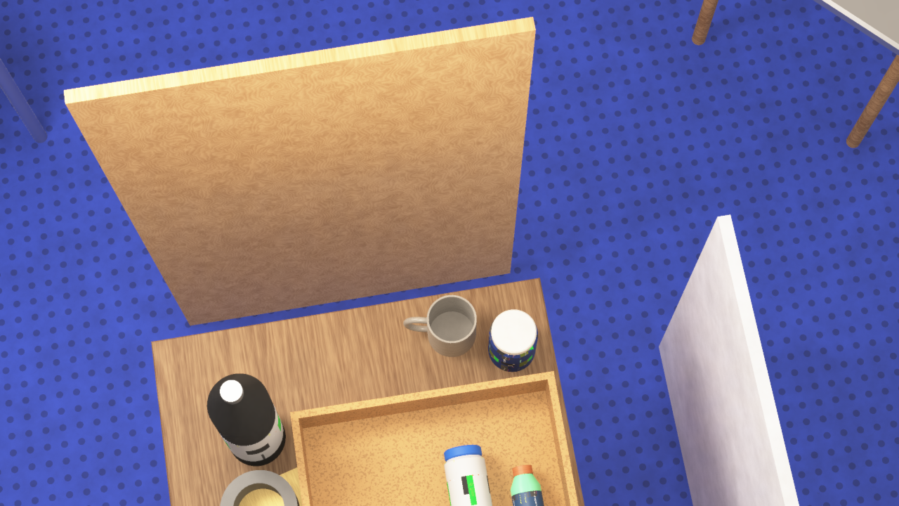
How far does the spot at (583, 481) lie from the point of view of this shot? 3.17m
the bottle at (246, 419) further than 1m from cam yes
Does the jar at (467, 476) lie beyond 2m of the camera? yes
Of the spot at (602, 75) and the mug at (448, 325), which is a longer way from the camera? the spot at (602, 75)
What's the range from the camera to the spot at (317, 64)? 2.24m
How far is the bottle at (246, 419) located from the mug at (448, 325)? 0.43m
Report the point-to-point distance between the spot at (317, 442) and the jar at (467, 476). 0.25m
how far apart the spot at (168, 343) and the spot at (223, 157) 0.32m
